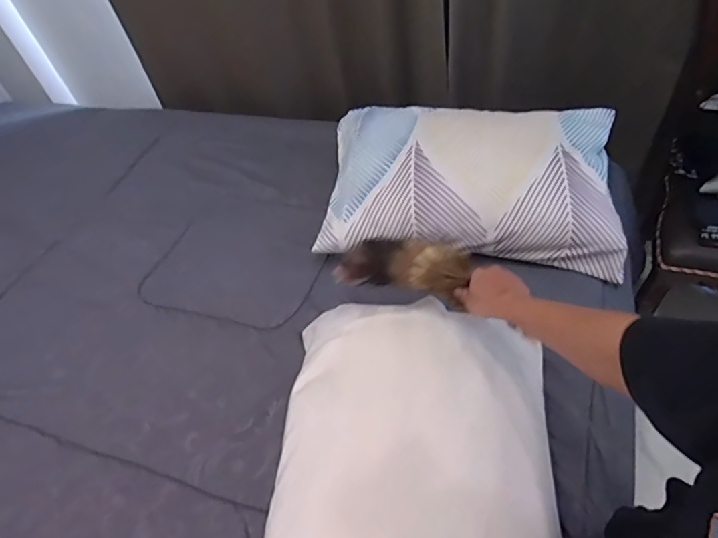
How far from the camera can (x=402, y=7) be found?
121.2 centimetres

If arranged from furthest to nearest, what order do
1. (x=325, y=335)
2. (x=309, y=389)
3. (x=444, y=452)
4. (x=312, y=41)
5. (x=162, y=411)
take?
(x=312, y=41), (x=162, y=411), (x=325, y=335), (x=309, y=389), (x=444, y=452)

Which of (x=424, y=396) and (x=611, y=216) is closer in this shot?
(x=424, y=396)

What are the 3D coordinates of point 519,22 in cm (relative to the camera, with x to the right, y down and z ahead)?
(42.1, -64.3, 123.8)

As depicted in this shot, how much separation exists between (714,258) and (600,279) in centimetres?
39.3

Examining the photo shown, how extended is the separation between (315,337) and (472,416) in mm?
305

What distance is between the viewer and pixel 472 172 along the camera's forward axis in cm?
93.5

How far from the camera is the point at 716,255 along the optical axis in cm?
106.9

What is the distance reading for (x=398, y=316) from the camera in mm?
796

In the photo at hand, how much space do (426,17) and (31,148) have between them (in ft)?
3.690

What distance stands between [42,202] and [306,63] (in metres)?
0.793

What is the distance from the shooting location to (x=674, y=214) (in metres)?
1.120

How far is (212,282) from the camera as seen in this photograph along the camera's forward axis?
1.103 metres

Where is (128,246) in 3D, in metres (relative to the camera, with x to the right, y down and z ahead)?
(-0.505, -0.053, 1.180)

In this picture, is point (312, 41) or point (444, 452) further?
point (312, 41)

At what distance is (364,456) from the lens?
0.661m

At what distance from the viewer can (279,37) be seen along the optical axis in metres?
1.485

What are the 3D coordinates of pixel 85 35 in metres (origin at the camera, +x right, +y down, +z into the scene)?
(-0.770, -0.671, 1.514)

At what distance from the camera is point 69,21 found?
1.507m

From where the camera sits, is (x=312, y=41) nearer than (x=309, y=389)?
No

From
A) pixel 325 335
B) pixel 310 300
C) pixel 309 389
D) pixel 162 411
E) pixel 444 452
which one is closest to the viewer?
pixel 444 452

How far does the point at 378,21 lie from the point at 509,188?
25.63 inches

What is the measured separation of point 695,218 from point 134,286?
127.6 centimetres
